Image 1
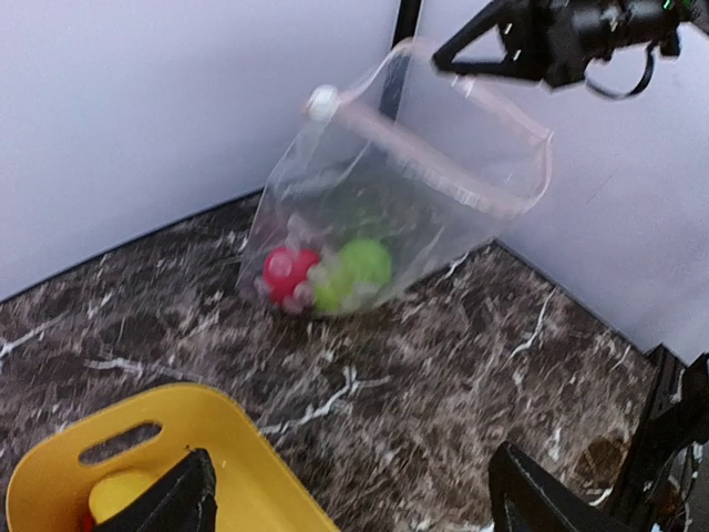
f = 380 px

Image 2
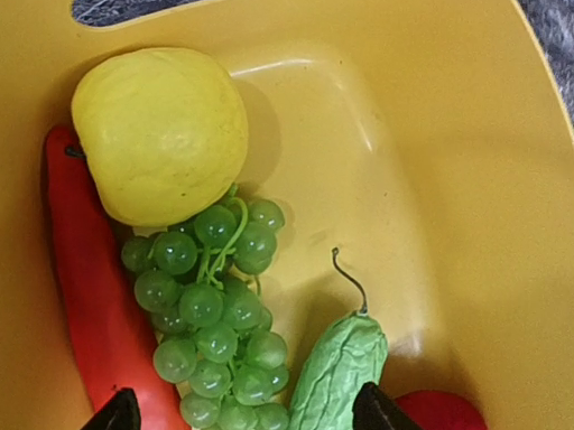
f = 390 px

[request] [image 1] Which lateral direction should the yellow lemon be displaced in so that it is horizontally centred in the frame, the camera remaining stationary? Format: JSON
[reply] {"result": "right"}
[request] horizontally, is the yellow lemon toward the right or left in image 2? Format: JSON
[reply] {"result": "left"}
